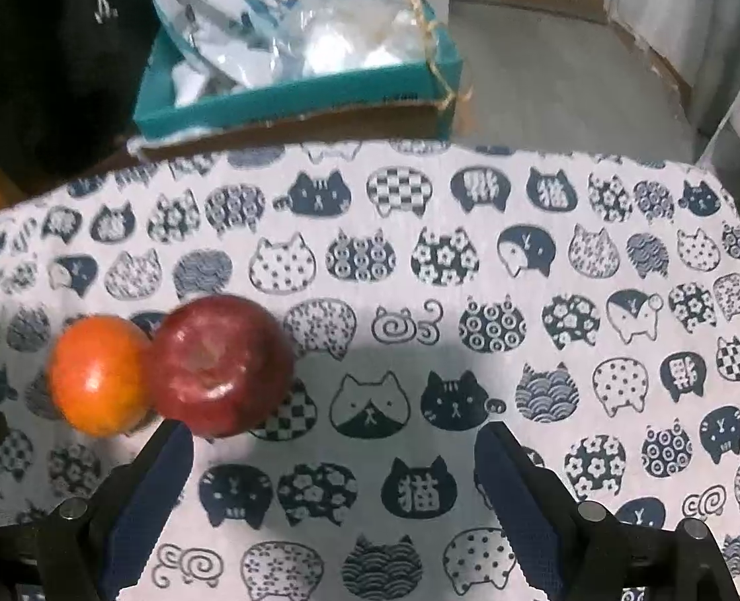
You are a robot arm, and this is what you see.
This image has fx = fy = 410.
Input: How far does the spot at pixel x=171, y=77 lie from the point of view of this shot?
Output: 43 centimeters.
Input: How far does the spot at pixel x=567, y=8 lie from the point of view of this shot?
Output: 117 centimeters.
Input: How far does the spot at pixel x=352, y=22 lie from the point of view of this shot?
Output: 36 centimeters.
Input: How far does the spot at pixel x=241, y=133 lie from the point of view of this shot?
Output: 39 centimeters.
Input: How far does the spot at pixel x=616, y=90 lie from the point of view of this shot?
Output: 96 centimeters.
